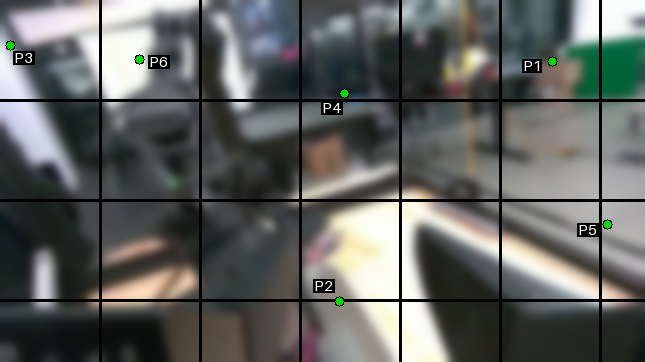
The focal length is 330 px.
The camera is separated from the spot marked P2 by 0.40 metres.
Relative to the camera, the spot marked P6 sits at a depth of 2.58 metres.
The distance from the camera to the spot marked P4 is 3.66 metres.
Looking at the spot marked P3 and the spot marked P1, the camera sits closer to the spot marked P3.
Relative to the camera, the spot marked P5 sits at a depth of 1.89 metres.
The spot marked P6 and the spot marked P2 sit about 2.89 metres from each other.
